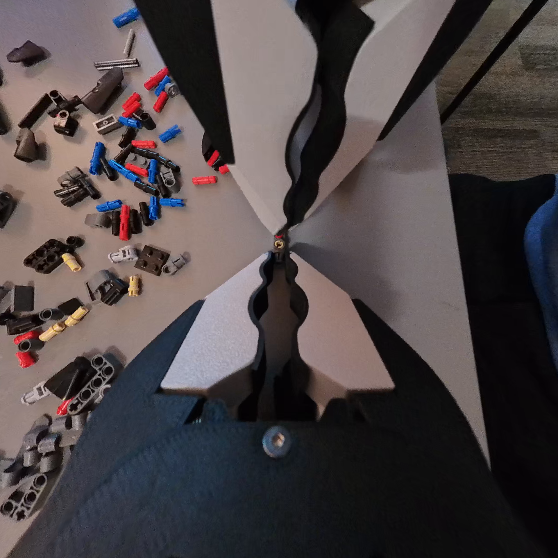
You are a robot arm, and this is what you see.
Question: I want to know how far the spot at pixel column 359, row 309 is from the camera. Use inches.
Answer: About 3.5 in from the camera.

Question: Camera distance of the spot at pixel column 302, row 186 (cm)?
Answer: 11.4 cm.

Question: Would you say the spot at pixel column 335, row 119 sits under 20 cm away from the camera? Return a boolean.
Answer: True

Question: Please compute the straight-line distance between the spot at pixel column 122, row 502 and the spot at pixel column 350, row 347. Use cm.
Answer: Estimated: 6.3 cm.

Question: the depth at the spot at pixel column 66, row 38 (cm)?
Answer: Estimated at 18.4 cm.

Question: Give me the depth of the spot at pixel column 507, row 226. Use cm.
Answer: Approximately 25.1 cm.

